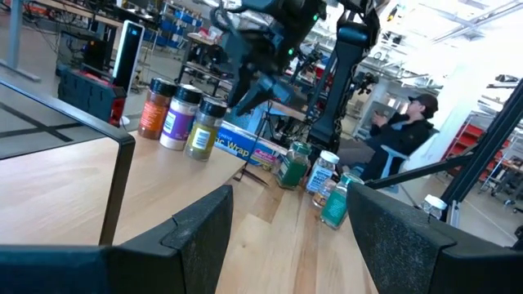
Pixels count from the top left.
Query: Which vertical line of a 3x3 composition grid lies closer to the brown jar: left or right?
Result: left
Query: To shove the brown jar toward the middle of the image, which side of it do you press on, right or left?
Result: left
